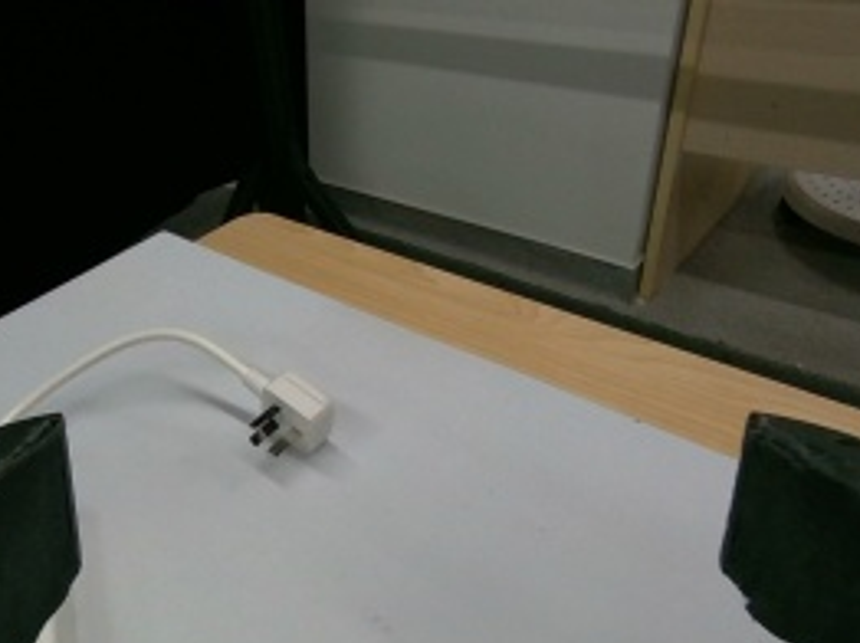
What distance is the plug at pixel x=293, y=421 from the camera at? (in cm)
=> Around 35.5cm.
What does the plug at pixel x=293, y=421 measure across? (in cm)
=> 3.5cm
